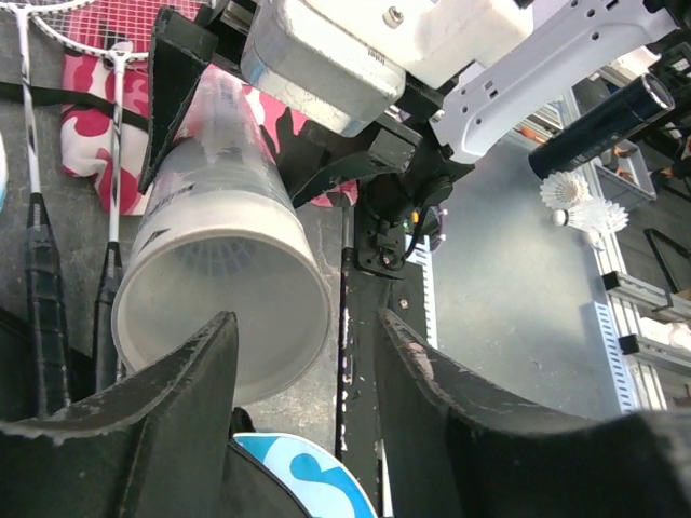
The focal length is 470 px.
**what is distance of pixel (501, 354) to the camera
(Unit: cm) Number only.**
61.6

**what is distance of pixel (496, 408) to the camera
(Unit: cm) Number only.**
7.5

**what is distance of pixel (329, 209) to the camera
(Unit: cm) Number only.**
56.5

**what is distance of pixel (658, 107) to the camera
(Unit: cm) Number only.**
70.2

**what is distance of pixel (195, 146) to the camera
(Unit: cm) Number only.**
21.1

**what is distance of pixel (208, 103) to the camera
(Unit: cm) Number only.**
28.4

